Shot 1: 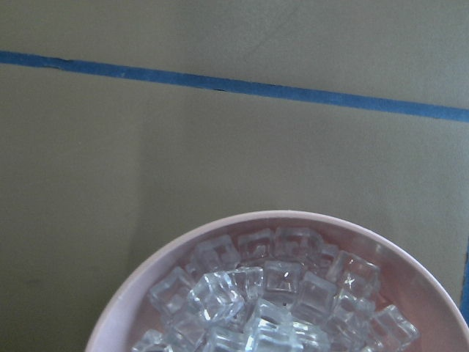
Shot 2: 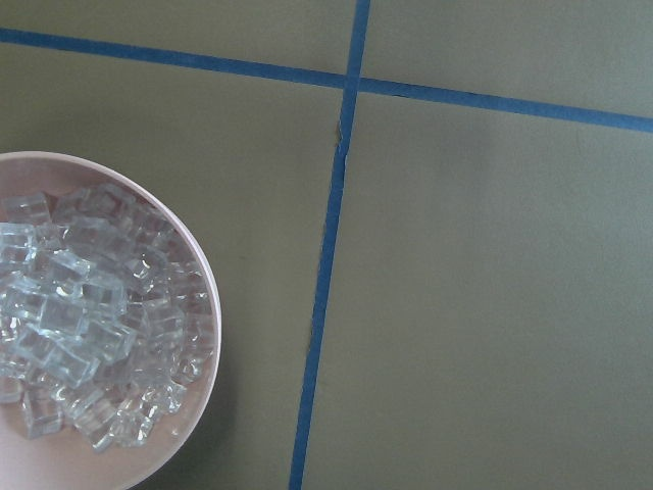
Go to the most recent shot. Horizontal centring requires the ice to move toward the right.
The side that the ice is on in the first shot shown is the right.
